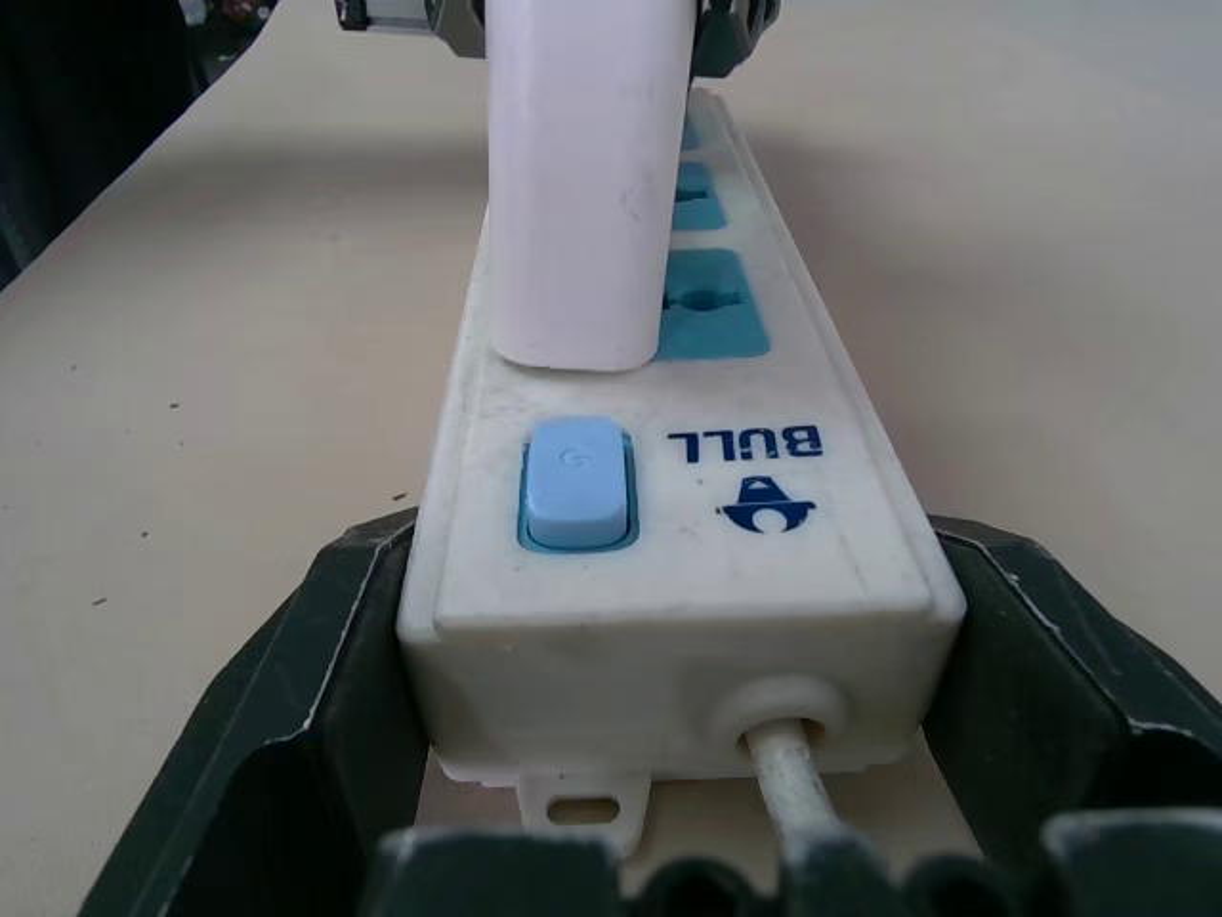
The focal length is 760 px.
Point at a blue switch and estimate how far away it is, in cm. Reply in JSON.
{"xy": [571, 482], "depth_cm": 7.8}
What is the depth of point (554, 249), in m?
0.088
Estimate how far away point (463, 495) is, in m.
0.082
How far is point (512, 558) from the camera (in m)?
0.075
